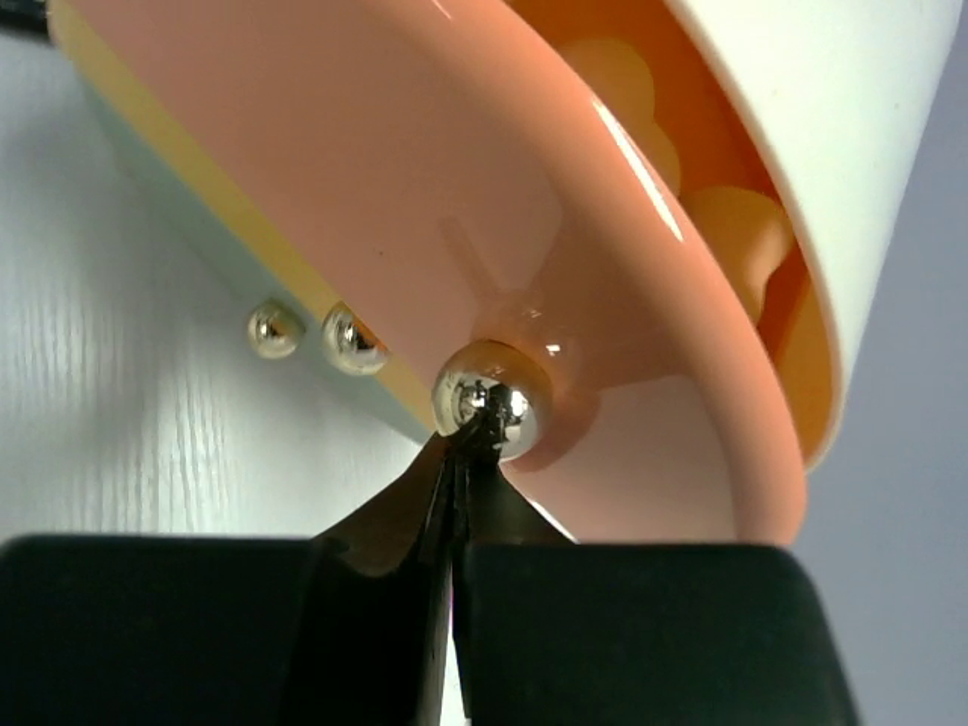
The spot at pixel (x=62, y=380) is 0.0 centimetres above the table.
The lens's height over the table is 29.3 centimetres.
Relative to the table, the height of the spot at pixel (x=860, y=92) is 24.9 centimetres.
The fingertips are 17.5 centimetres off the table.
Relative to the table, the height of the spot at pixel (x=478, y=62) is 23.3 centimetres.
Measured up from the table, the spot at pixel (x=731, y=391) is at 24.6 centimetres.
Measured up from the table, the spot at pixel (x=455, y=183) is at 21.8 centimetres.
